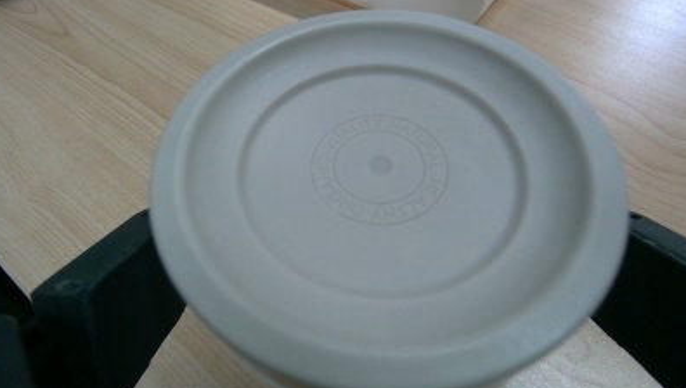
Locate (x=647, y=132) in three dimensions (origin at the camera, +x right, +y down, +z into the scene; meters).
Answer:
(0.144, -0.029, 0.175)

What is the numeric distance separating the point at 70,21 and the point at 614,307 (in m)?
0.312

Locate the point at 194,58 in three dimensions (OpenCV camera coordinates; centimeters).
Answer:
(-8.5, -7.8, 21.5)

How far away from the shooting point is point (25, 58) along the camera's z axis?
221 mm

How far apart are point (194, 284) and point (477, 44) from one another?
71 mm

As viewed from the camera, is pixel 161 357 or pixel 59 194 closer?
pixel 161 357

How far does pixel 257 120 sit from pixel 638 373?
5.61 inches

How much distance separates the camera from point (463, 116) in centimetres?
7.5

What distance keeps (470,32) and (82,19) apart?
0.264 metres

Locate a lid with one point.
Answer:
[381, 168]

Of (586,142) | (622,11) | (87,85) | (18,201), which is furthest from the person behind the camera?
(622,11)

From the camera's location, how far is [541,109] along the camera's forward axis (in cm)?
7.2

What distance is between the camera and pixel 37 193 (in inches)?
6.60

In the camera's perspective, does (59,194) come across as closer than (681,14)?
Yes

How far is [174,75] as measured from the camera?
208 millimetres

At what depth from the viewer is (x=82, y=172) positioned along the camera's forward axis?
0.173 metres

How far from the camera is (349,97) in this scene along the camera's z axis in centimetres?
7.9

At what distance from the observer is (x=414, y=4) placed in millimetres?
200
